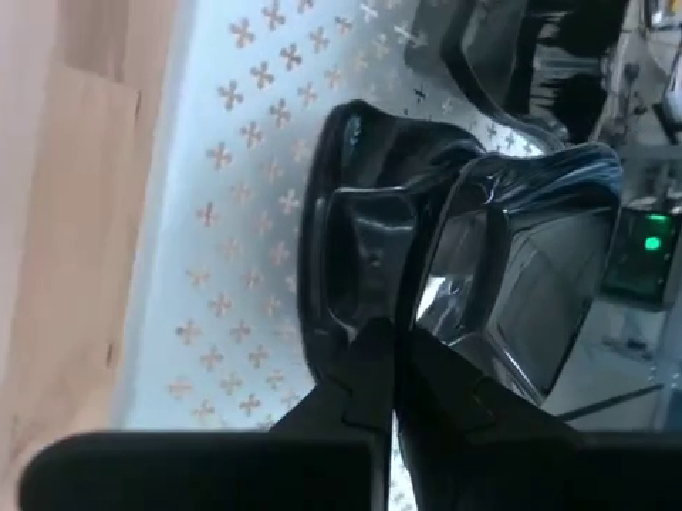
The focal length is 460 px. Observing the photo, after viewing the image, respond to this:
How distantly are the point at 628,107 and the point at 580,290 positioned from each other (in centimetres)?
300.9

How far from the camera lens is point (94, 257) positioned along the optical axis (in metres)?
0.23

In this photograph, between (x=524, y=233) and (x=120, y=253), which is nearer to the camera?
(x=524, y=233)

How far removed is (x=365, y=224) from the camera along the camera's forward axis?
4.32 inches

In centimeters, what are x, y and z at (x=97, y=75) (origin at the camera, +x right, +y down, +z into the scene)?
(-11.5, -8.5, 22.1)

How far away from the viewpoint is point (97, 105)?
0.732ft

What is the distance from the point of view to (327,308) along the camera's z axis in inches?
4.58

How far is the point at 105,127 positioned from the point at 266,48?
0.457 ft

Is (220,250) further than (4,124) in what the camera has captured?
No

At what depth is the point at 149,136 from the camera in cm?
24.2

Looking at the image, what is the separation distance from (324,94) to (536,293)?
0.09 m

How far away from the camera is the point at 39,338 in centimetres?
22.6

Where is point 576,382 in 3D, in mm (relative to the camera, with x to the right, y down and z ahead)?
(1403, 758, 2723)

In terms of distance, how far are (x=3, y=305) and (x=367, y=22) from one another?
20.2cm

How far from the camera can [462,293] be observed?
118 mm

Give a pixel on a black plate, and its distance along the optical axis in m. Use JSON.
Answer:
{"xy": [374, 256], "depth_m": 0.110}

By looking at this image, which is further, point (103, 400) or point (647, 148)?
point (647, 148)

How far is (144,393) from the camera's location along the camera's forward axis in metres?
0.12
